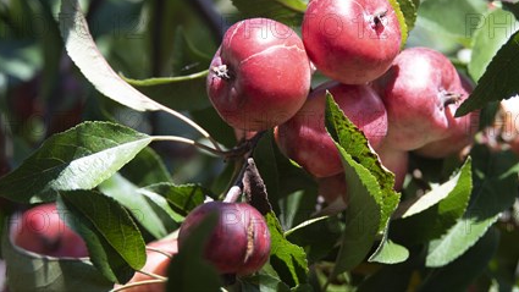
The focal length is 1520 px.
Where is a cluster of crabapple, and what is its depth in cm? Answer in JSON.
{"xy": [353, 82], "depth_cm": 51.3}
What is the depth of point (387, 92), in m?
0.530
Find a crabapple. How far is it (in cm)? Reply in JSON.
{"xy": [315, 135], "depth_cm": 51.0}
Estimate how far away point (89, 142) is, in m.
0.511
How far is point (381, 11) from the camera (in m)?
0.510
